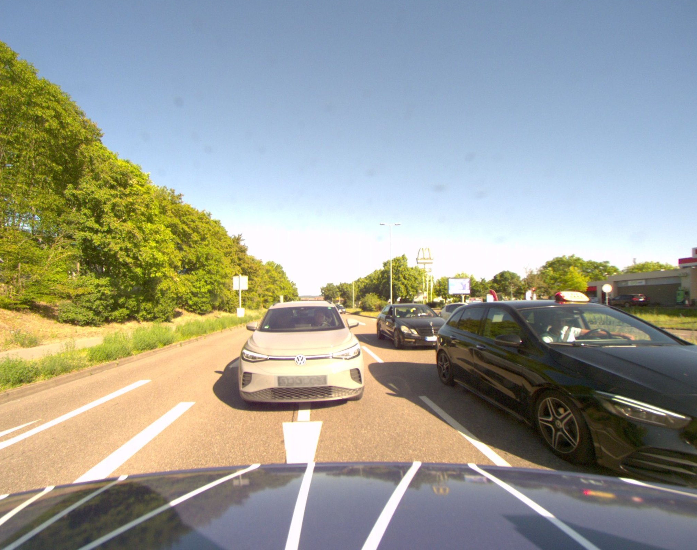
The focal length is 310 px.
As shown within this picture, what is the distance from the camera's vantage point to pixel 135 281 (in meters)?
15.7

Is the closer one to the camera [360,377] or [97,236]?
[360,377]

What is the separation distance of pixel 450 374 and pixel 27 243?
60.9 ft

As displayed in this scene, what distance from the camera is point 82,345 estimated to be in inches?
420

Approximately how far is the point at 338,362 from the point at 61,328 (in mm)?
14896

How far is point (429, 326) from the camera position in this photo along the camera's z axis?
33.0 feet

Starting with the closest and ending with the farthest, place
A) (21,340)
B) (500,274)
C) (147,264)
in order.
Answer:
(21,340), (147,264), (500,274)

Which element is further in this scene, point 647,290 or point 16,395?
point 647,290

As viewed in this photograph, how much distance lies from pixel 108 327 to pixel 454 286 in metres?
50.7

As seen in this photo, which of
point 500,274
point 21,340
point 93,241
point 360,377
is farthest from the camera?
point 500,274

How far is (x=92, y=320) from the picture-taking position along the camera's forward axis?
13.1 meters

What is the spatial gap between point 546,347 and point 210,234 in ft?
103

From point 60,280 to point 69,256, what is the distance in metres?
1.35

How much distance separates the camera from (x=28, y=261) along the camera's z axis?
15.3 meters

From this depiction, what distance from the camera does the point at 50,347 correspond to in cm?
995

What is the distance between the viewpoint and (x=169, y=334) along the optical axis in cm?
1128

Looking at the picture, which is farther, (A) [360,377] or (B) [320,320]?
(B) [320,320]

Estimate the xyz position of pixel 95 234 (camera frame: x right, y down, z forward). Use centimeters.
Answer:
(-1194, -192, 1363)

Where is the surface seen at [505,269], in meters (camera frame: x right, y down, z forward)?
(31.82, -0.74, 69.52)

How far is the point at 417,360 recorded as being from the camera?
354 inches

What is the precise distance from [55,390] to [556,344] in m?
9.22

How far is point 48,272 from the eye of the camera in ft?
43.5

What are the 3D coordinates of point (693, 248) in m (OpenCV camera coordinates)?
(31.07, -2.12, 32.98)
